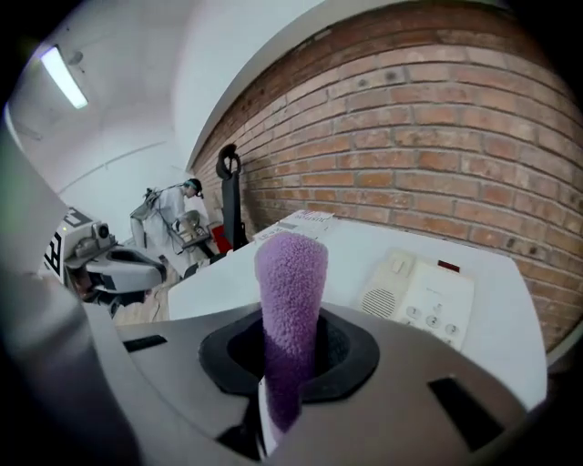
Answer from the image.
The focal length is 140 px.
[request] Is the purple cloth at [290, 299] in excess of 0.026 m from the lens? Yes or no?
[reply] yes
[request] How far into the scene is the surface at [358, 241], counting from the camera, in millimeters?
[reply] About 373 mm from the camera.
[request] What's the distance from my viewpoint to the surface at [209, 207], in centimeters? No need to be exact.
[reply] It's about 215 cm away.
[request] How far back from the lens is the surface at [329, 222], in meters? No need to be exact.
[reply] It's roughly 0.48 m from the lens.
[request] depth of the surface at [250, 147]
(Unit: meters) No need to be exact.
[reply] Around 0.73 m.
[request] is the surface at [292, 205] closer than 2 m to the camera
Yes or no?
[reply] yes
